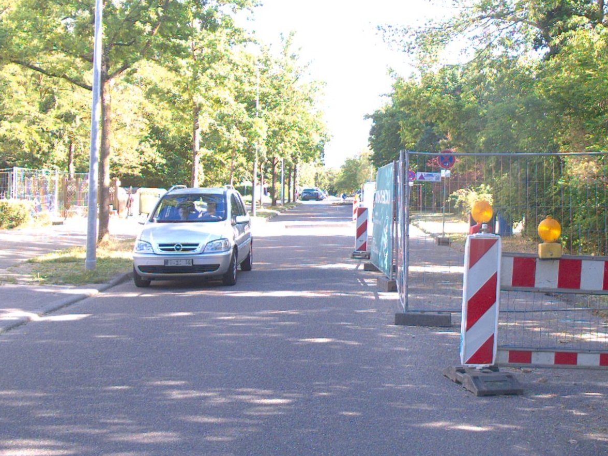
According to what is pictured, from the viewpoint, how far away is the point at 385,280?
45.2 feet

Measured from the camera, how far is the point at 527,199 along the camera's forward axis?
20.8 metres

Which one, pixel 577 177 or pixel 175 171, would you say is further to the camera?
pixel 175 171

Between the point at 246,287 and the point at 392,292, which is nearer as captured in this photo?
the point at 392,292

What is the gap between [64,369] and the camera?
764cm

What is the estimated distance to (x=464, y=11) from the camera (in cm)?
2538

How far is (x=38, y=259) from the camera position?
17593mm

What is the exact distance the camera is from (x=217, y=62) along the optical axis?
106 ft

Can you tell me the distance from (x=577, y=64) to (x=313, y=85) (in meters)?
61.3

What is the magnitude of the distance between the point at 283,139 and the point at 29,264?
40.7 m

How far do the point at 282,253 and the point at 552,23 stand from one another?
876 cm

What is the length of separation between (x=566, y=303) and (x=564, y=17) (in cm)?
974

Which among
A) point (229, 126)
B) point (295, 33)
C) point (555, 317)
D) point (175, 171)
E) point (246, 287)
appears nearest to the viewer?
point (555, 317)

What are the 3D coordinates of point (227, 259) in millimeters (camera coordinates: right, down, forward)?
(-1272, 498, 14238)

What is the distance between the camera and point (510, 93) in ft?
60.8

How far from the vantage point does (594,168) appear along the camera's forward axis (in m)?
16.0

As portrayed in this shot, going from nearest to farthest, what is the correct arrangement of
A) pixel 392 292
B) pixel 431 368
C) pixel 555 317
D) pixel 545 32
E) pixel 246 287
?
pixel 431 368 → pixel 555 317 → pixel 392 292 → pixel 246 287 → pixel 545 32

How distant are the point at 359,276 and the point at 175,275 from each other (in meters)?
3.43

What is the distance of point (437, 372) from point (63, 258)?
12.0 meters

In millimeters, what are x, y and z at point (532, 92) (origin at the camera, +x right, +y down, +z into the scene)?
(4967, -2809, 17732)

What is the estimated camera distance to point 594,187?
47.7 feet

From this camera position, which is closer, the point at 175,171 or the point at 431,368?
the point at 431,368

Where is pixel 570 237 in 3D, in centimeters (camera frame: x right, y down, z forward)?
(632, 22, 1939)
